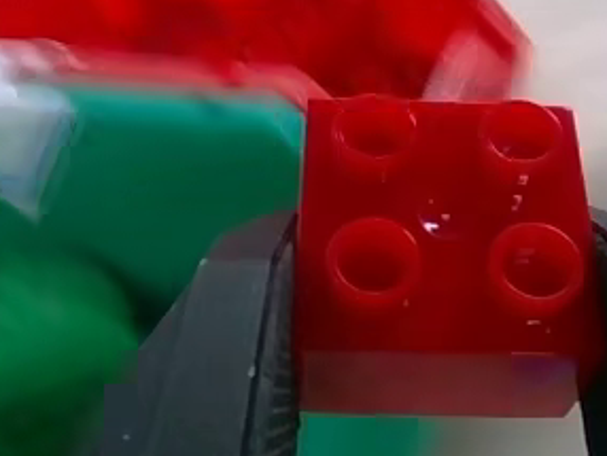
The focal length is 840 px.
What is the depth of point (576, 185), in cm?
9.5
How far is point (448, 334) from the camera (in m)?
0.087
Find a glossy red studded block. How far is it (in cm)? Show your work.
Location: (442, 255)
Edges: (447, 414), (452, 100)
Size in pixels = √((452 − 447)² + (414 − 100)²) = 314 px
Real size ≈ 3.7 cm
Distance from the camera = focal length × real size ÷ size in pixels = 840 × 3.7 ÷ 314 = 9.9 cm
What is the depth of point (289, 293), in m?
0.085
